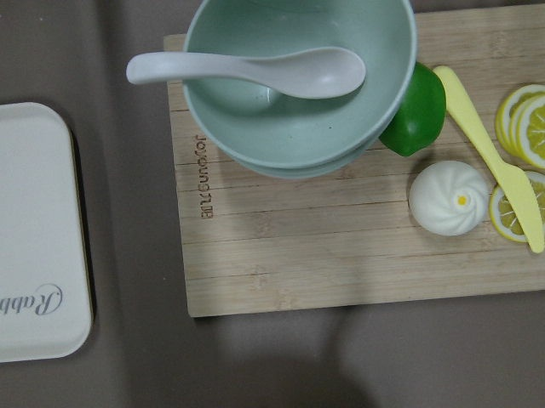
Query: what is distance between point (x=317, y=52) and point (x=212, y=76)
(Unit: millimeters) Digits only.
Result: 69
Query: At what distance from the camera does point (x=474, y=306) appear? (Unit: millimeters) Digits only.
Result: 349
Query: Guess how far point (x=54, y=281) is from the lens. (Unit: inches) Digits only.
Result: 13.9
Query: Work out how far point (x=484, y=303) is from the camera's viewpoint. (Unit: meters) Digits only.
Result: 0.349
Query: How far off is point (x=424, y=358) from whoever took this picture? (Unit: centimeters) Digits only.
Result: 35.2
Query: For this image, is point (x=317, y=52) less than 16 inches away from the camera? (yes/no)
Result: yes
